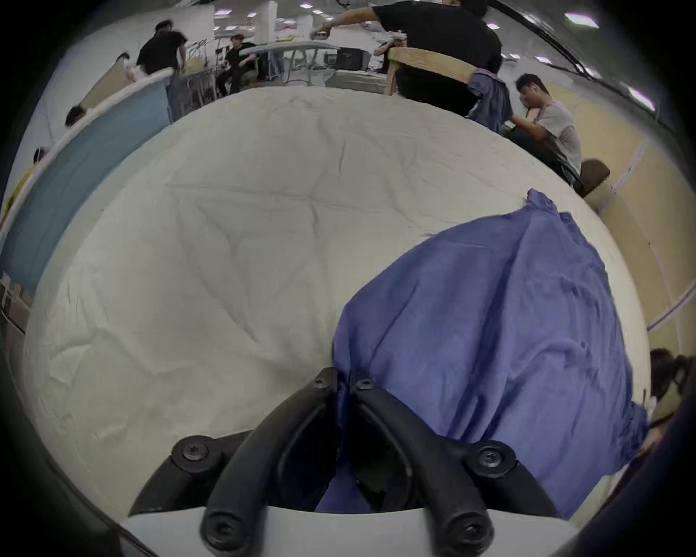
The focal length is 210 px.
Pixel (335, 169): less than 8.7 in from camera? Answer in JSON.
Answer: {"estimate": true}
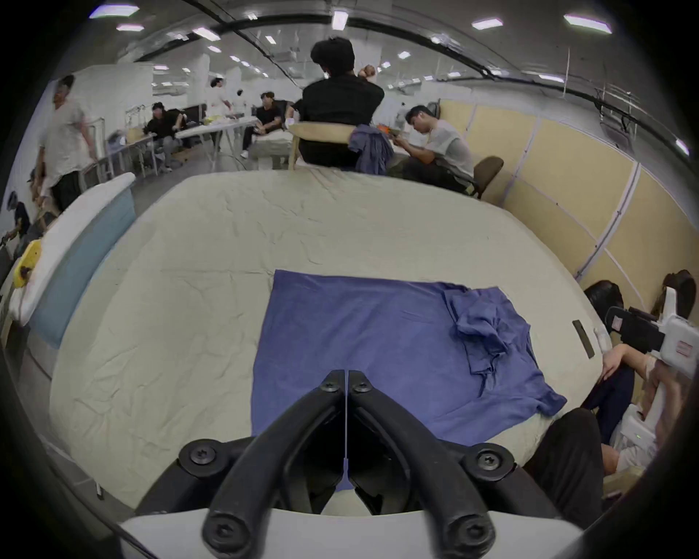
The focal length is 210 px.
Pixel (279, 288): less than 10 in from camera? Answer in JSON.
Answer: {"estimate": false}
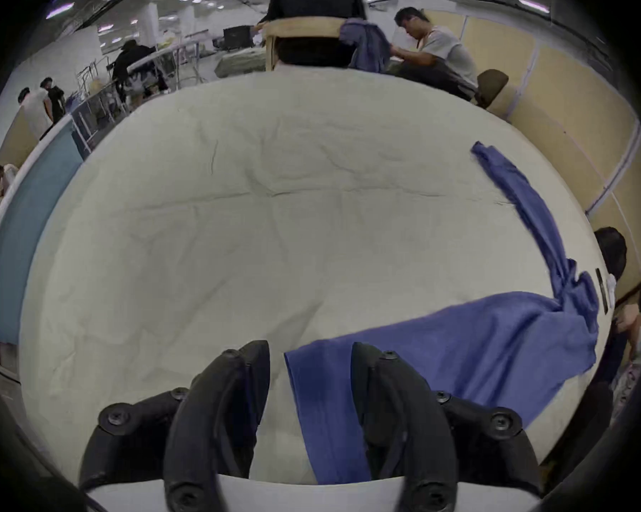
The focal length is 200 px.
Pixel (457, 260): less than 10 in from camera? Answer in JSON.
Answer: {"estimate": true}
